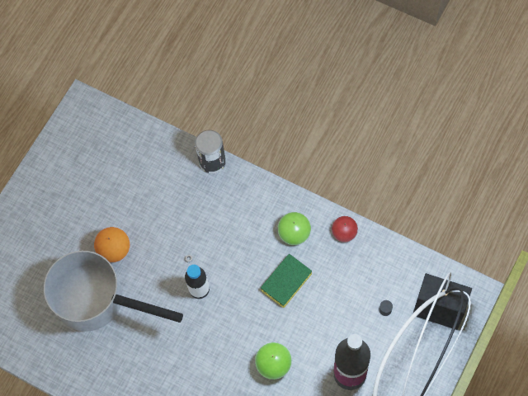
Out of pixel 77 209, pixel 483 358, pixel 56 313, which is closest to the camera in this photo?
pixel 56 313

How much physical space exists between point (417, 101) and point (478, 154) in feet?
0.858

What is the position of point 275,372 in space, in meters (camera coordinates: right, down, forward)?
(0.025, 0.391, 2.553)

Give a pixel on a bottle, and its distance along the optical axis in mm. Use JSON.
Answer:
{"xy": [351, 362], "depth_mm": 2399}

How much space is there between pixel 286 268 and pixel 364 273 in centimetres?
18.5

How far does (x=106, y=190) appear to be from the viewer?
2797 mm

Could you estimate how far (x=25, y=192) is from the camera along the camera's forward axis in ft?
9.198

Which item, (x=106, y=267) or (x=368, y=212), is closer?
(x=106, y=267)

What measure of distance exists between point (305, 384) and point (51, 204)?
30.00 inches

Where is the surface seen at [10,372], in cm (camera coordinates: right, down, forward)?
(-58.8, 40.4, 264.1)

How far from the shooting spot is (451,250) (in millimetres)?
3471

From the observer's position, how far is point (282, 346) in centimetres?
257.4

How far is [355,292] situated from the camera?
2.679 m

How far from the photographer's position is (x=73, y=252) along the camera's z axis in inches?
103.96

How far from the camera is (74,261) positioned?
2.685 metres

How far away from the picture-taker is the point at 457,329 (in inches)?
103.81

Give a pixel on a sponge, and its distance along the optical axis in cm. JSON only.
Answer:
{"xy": [286, 280], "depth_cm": 266.9}

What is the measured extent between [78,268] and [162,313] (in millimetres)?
287
